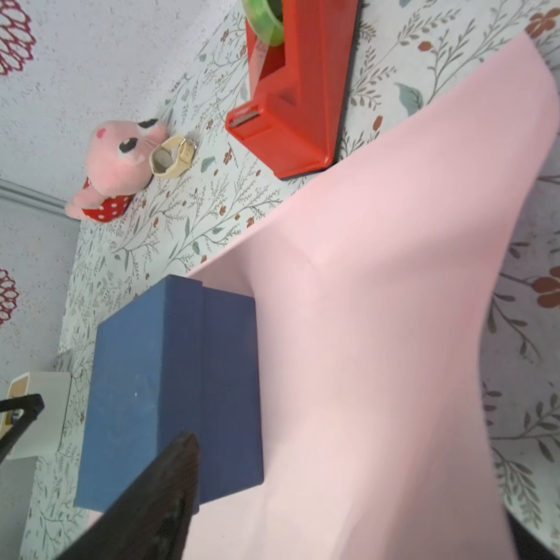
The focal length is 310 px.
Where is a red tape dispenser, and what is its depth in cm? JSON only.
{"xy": [300, 33], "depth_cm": 20.2}
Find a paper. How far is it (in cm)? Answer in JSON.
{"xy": [365, 267], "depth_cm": 19.6}
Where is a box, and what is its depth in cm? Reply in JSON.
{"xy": [176, 356], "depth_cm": 19.3}
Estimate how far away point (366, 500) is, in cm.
16.5
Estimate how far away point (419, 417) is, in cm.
15.6
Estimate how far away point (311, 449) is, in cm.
19.4
